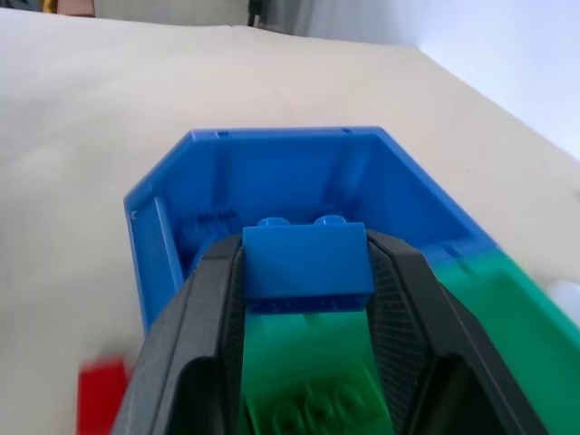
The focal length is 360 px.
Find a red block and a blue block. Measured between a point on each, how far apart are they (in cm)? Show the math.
Red block: pixel (103, 380), depth ≈ 16.2 cm
Blue block: pixel (301, 267), depth ≈ 8.5 cm
Gap across the image ≈ 10.6 cm
Depth gap = 16.2 - 8.5 = 7.7 cm
Distance = √(gap across the image² + depth gap²) = √(10.6² + 7.7²) = 13.1 cm
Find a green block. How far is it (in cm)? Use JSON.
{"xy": [536, 340], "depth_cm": 16.8}
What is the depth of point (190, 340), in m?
0.06
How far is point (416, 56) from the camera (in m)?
0.73
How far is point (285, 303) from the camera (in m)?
0.08
